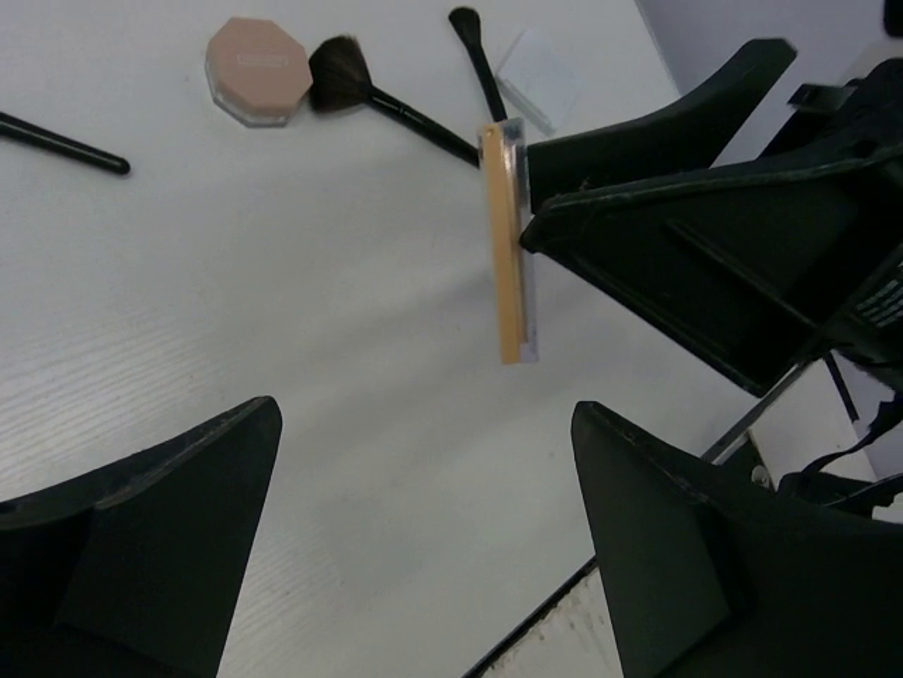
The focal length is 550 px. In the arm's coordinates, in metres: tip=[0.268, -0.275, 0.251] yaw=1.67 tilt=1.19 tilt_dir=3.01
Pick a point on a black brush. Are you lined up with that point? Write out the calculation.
Black brush: pixel (343, 85)
Going straight down, the gripper lands at: (257, 451)
Gap right in the picture ≈ 0.034 m
Gap up in the picture ≈ 0.262 m
Picture right, in the arm's axes = (cos(yaw), sin(yaw)) = (cos(1.67), sin(1.67)) = (-0.099, 0.995)
Picture up, in the arm's axes = (-sin(yaw), cos(yaw)) = (-0.995, -0.099)
Move = gap right × picture right + gap up × picture up = 0.034 × (-0.099, 0.995) + 0.262 × (-0.995, -0.099) = (-0.264, 0.008) m
Goal = tip + move = (0.268, -0.275) + (-0.264, 0.008) = (0.004, -0.267) m
Distance to move = √((-0.264)² + 0.008²) = 0.264 m
Lined up (within 0.02 m)? 0.264 ≥ 0.02, so no
